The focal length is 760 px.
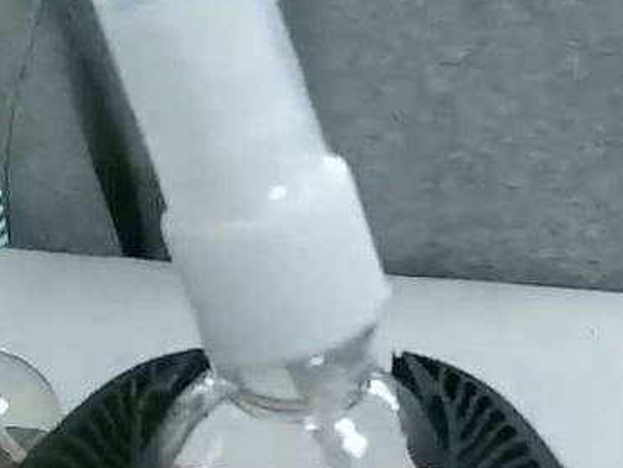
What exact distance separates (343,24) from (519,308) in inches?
6.01

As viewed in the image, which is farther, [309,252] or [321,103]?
[321,103]

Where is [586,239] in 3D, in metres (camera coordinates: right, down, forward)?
(0.129, 0.002, 0.357)

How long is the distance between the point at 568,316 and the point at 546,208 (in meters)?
0.051

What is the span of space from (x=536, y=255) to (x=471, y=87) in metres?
0.088

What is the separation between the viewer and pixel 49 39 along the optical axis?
0.401 m

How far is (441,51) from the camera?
33.2 cm

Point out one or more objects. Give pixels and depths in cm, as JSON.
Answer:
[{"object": "grey upholstered chair", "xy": [515, 70], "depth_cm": 32.9}]

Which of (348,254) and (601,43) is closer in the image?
(348,254)

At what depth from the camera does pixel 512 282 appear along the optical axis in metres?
0.376

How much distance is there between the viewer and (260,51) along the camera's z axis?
0.300 ft

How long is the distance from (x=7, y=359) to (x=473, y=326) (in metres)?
0.224

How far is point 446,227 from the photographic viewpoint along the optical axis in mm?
370

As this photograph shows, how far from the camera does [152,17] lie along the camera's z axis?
0.088 m

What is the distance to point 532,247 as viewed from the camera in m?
0.364

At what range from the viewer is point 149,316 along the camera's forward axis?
36.1 cm

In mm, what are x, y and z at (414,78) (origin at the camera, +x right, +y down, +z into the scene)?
(45, -68, 340)

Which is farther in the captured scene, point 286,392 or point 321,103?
point 321,103
